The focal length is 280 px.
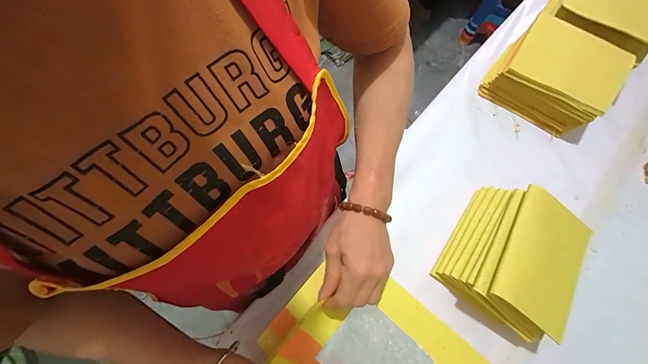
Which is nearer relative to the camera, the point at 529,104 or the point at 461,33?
the point at 529,104

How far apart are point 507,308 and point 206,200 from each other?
1.165 feet

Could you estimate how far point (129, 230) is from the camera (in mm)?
152

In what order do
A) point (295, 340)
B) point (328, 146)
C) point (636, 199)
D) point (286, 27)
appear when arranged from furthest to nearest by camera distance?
point (636, 199), point (295, 340), point (328, 146), point (286, 27)

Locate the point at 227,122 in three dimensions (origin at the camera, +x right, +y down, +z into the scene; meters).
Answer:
(-0.057, -0.035, 0.167)

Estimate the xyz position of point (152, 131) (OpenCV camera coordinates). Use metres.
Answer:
(-0.085, -0.025, 0.141)

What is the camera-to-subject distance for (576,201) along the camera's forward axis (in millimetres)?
469

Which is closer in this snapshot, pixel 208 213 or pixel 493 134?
pixel 208 213

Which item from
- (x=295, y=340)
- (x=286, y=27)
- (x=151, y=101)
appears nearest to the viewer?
(x=151, y=101)

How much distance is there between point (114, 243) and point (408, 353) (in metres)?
0.32

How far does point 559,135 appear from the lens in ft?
1.67

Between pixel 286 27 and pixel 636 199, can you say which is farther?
pixel 636 199

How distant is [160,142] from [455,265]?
388mm

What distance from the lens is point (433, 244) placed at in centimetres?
55.4

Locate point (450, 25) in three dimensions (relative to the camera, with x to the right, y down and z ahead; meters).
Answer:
(0.808, -0.995, 1.811)

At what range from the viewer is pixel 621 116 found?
52.2 centimetres

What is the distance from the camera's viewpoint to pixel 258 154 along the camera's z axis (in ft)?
0.62

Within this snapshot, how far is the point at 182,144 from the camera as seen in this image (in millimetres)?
156

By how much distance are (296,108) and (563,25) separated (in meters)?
0.55

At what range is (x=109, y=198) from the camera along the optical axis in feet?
0.46

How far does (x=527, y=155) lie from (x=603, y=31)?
223 millimetres

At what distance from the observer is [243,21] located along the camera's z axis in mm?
150

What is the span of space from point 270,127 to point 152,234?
0.309 ft
